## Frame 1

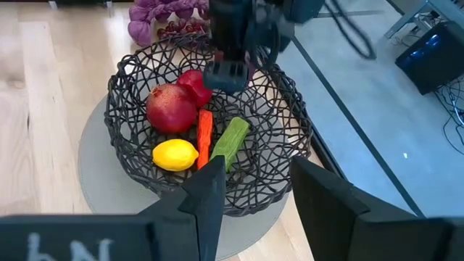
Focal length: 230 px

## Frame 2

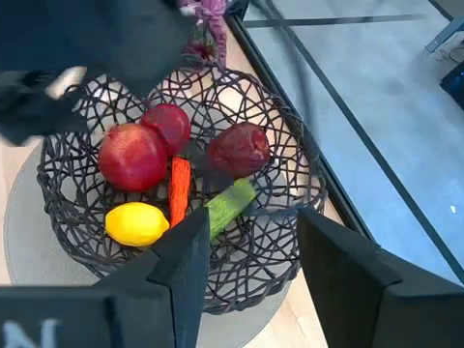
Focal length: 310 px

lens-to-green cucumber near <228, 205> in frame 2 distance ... 393 mm
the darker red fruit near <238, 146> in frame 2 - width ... 89 mm
